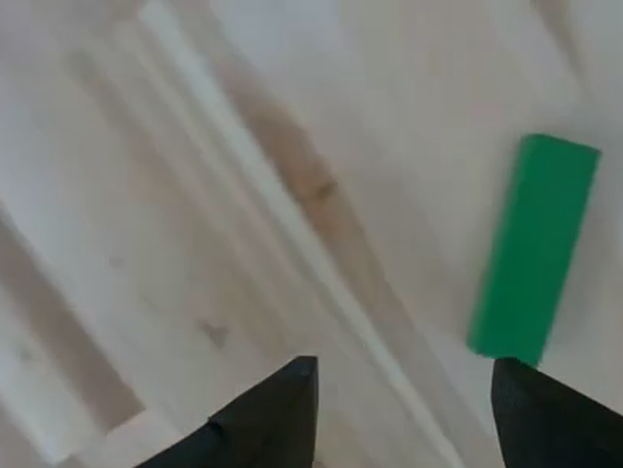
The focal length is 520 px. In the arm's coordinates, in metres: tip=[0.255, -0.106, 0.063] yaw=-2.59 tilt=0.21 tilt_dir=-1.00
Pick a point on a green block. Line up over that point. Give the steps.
Green block: at (535, 249)
Where the gripper would land: (396, 314)
Error right in the image ≈ 0.046 m
Error up in the image ≈ 0.025 m
Image right, in the arm's axes = (cos(yaw), sin(yaw)) = (cos(-2.59), sin(-2.59)) = (-0.852, -0.524)
Image up, in the arm's axes = (-sin(yaw), cos(yaw)) = (0.524, -0.852)
Move = error right * image right + error up * image up = 0.046 * (-0.852, -0.524) + 0.025 * (0.524, -0.852) = (-0.026, -0.045) m
Goal = tip + move = (0.255, -0.106) + (-0.026, -0.045) = (0.229, -0.151) m
Distance to move = sqrt((-0.026)^2 + (-0.045)^2) = 0.052 m
Already lined up (within 0.02 m)? 0.052 >= 0.02, so no
